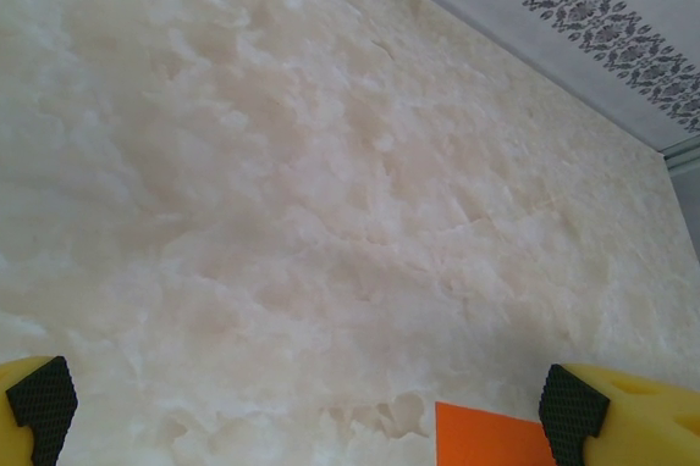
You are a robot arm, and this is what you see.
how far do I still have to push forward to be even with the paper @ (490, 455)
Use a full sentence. The fingertips would come level with the paper @ (490, 455) after a forward move of 155 millimetres.
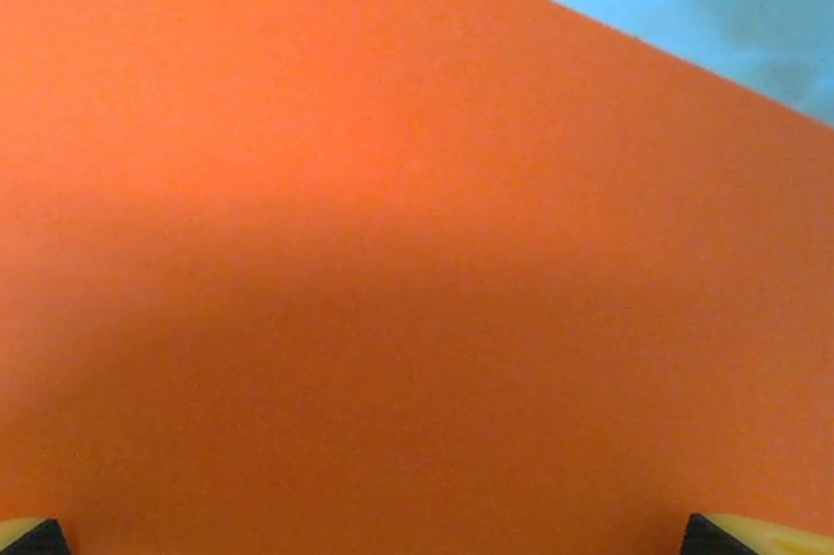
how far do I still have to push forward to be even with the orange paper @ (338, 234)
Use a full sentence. The fingertips would come level with the orange paper @ (338, 234) after a forward move of 15 millimetres.
